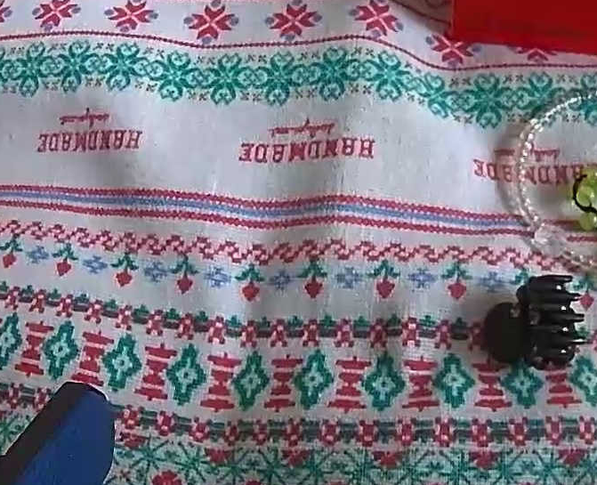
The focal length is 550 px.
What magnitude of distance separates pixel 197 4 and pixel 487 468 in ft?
0.584

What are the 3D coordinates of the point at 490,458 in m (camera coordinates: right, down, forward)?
(0.045, 0.054, 0.148)

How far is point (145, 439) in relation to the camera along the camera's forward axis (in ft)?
0.557

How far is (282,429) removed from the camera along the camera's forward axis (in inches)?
6.43

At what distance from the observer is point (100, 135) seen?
0.205 meters

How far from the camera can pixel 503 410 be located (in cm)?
15.5

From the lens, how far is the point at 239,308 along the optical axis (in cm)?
18.4

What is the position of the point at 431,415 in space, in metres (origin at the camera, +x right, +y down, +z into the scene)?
(0.032, 0.044, 0.157)

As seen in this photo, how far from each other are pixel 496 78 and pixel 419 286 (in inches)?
3.07

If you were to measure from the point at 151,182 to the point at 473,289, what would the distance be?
10.1 centimetres

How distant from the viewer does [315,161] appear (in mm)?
194

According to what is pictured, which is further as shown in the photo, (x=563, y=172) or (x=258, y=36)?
(x=258, y=36)

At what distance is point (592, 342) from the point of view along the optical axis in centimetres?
16.4

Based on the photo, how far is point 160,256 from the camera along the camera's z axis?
0.191 meters

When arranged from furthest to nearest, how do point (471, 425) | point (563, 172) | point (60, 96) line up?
point (60, 96) → point (563, 172) → point (471, 425)

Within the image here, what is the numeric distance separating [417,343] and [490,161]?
64mm

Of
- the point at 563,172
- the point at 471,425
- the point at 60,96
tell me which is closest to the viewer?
the point at 471,425

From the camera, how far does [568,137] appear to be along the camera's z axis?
192mm

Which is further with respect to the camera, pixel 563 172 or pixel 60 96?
pixel 60 96

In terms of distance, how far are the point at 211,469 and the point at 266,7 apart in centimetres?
15.1

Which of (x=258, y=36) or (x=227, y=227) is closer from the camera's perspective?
(x=227, y=227)

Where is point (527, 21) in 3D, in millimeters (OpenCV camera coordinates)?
(74, -72, 196)

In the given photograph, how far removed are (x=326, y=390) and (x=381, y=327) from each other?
0.022 meters
